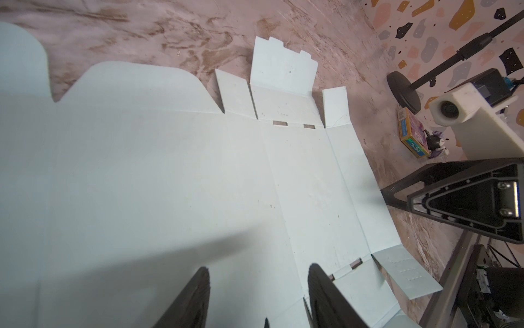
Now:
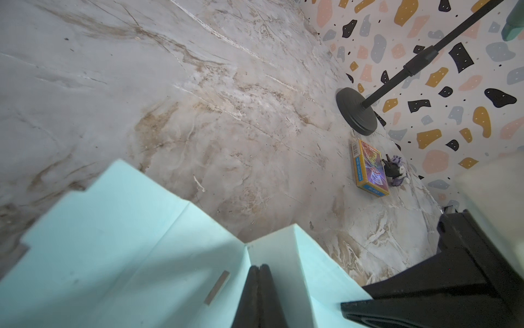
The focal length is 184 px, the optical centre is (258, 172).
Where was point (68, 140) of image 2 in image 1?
[224, 9]
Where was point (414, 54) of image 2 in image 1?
hidden
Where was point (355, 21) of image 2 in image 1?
[411, 24]
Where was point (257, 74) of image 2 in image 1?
[329, 32]
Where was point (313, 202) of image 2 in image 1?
[367, 129]
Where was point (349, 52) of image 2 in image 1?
[399, 52]
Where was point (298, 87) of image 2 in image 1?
[358, 55]
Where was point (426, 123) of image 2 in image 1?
hidden
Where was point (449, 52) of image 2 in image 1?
[500, 56]
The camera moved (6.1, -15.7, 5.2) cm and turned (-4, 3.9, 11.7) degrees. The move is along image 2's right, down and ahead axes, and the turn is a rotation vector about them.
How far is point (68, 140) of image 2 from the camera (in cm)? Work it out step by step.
In image 1: (224, 9)
Lens distortion: small, but non-square pixels can throw off triangulation
Depth by eye ≈ 14.8 cm
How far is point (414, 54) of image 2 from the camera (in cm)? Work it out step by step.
In image 1: hidden, so can't triangulate
Depth by eye ≈ 44.5 cm
